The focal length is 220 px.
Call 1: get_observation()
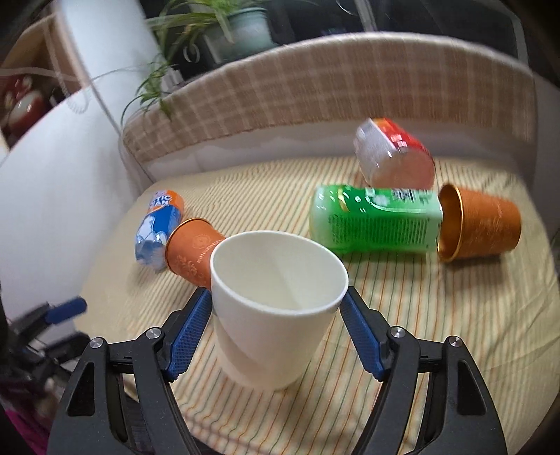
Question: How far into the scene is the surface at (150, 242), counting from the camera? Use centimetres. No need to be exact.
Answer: 24 cm

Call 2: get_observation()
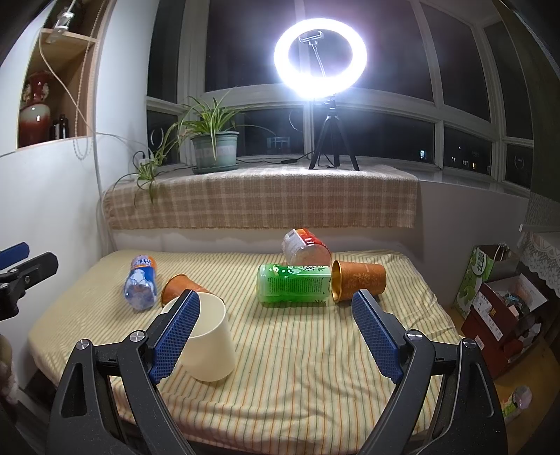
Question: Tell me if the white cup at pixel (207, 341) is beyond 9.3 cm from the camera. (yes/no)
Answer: Yes

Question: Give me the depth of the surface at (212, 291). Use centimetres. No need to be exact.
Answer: 38 cm

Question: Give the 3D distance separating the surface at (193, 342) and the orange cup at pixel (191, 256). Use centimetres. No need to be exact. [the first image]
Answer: 12 cm

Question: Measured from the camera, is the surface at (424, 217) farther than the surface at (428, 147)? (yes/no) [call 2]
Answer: No

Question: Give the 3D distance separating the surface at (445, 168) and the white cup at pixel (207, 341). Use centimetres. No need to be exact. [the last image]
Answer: 154 cm

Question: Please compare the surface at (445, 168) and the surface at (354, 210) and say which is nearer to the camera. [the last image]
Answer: The surface at (354, 210)

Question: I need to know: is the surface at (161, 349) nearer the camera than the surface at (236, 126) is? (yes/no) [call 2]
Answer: Yes

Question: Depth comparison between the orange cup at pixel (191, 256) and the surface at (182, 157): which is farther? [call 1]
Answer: The surface at (182, 157)

